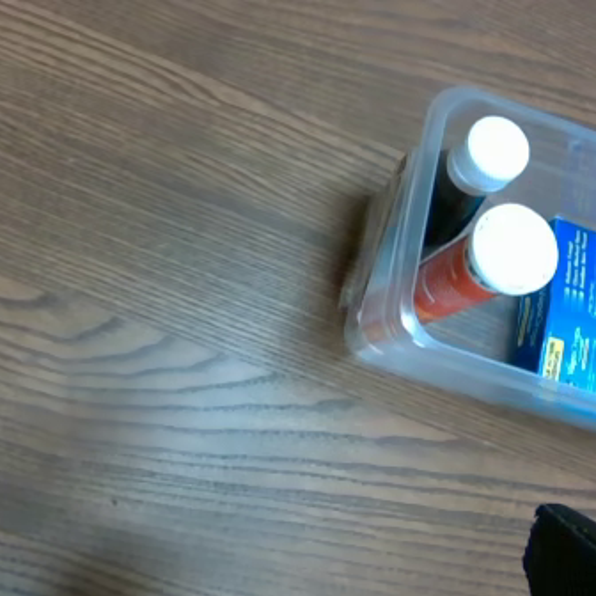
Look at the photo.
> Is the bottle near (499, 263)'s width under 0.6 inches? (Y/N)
N.
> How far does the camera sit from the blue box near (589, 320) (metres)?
0.334 metres.
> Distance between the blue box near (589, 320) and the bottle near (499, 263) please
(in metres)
0.169 metres.
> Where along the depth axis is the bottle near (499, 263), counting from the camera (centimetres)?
20.6 centimetres.
